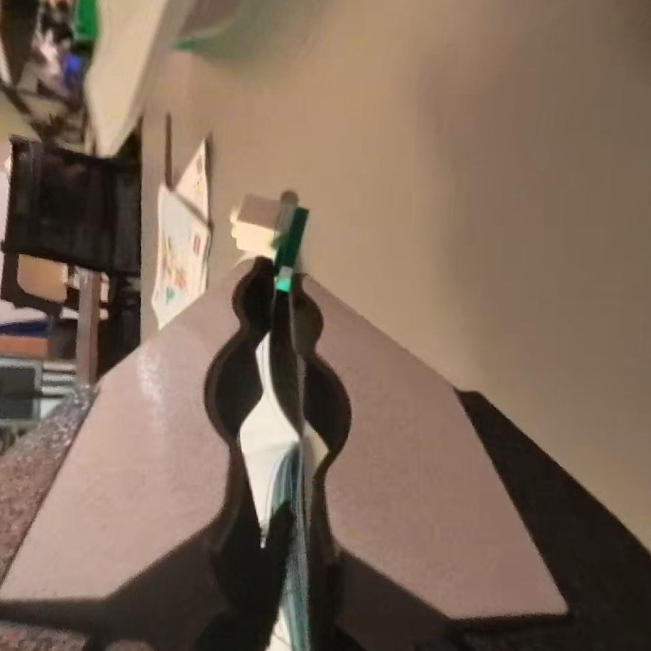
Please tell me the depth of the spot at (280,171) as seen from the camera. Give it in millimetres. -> 320 mm from the camera.
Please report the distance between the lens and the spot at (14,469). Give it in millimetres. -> Maybe 77 mm.
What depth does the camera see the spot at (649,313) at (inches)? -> Maybe 5.0 in.
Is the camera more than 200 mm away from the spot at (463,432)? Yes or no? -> no
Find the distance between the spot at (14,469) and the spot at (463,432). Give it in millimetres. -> Roughly 64 mm.
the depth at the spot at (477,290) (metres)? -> The spot at (477,290) sits about 0.174 m away.
